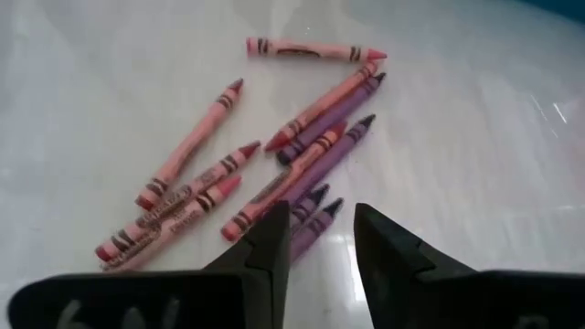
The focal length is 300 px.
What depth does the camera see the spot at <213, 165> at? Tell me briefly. The estimated depth of the spot at <213, 165> from the camera is 0.153 m.
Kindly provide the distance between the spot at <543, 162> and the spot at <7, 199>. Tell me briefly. The 3D distance between the spot at <543, 162> and the spot at <7, 199> comes to 0.282 m.
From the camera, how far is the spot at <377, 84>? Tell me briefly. The z-distance from the camera to the spot at <377, 84> is 0.183 m.
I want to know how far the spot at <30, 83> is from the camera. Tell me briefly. Relative to the camera, the spot at <30, 83> sits at a depth of 0.167 m.
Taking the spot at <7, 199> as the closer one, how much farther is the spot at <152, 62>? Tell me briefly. The difference in camera distance, the spot at <152, 62> minus the spot at <7, 199>, is 0.043 m.
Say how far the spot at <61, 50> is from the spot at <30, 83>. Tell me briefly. From the spot at <61, 50> to the spot at <30, 83> it is 0.028 m.
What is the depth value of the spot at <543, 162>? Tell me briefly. The spot at <543, 162> has a depth from the camera of 0.171 m.
